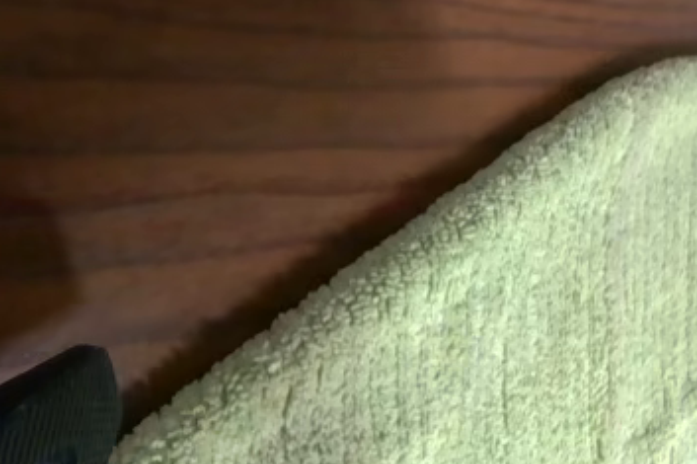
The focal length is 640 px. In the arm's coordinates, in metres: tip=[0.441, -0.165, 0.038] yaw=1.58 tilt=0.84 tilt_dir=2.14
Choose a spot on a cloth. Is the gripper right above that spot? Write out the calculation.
Cloth: at (482, 378)
Going straight down, the gripper lands at: (238, 310)
Error right in the picture ≈ 0.069 m
Error up in the picture ≈ -0.031 m
Picture right, in the arm's axes = (cos(yaw), sin(yaw)) = (cos(1.58), sin(1.58)) = (-0.009, 1.000)
Picture up, in the arm's axes = (-sin(yaw), cos(yaw)) = (-1.000, -0.009)
Move = error right · picture right + error up · picture up = 0.069 · (-0.009, 1.000) + (-0.031) · (-1.000, -0.009) = (0.030, 0.069) m
Target = tip + move = (0.441, -0.165) + (0.030, 0.069) = (0.471, -0.096) m
Length of the move = √(0.030² + 0.069²) = 0.075 m
Lined up (within 0.02 m)? 0.075 ≥ 0.02, so no
